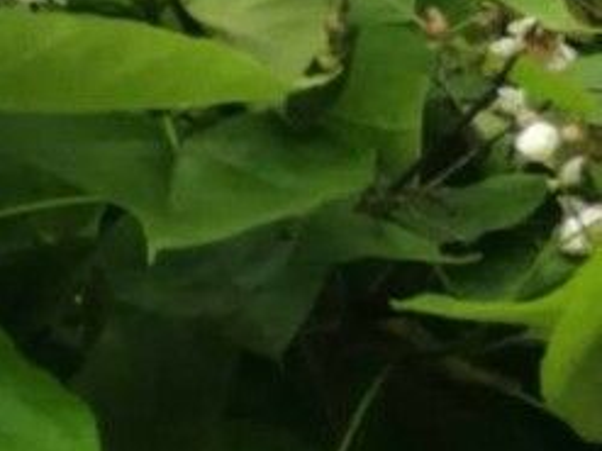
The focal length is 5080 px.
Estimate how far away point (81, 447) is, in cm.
255.0
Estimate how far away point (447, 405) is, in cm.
294.2
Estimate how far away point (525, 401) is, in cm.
290.7
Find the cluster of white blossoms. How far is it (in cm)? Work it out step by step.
Pixel: (549, 132)
Endpoints: (513, 18), (588, 254)
Apparent span = sqrt((588 - 513)^2 + (254 - 18)^2) = 248 px
True span ≈ 13.9 cm
Depth = focal length * true span / apparent span = 5080 * 13.9 / 248 = 284.7 cm
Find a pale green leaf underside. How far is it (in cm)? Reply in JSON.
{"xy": [32, 62], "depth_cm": 248.4}
